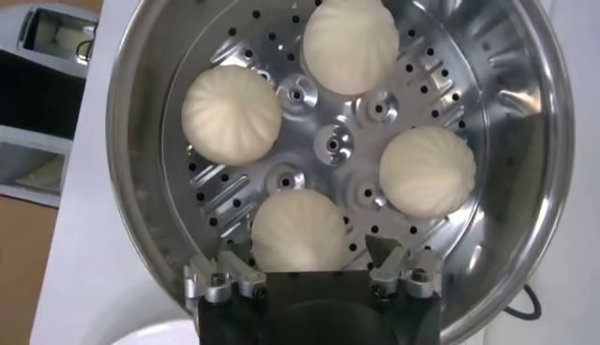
For the surface at 16,90 and the surface at 347,42, which is farther from the camera?
1) the surface at 347,42 2) the surface at 16,90
2)
From the camera's point of view, is the surface at 104,313 or the surface at 304,142 farther away?
1) the surface at 104,313 2) the surface at 304,142
1)
From this vantage point, how far off is the surface at 134,42?
1) 53 millimetres 2) 337 millimetres 3) 98 millimetres 4) 181 millimetres
4)
If you measured from the camera, would the surface at 254,120 or the surface at 357,168 be closer?
1) the surface at 357,168 2) the surface at 254,120
2)
How far apart are the surface at 347,42 and the surface at 16,90 in real space, point to point?
1) 182 millimetres 2) 388 millimetres 3) 827 millimetres
3)
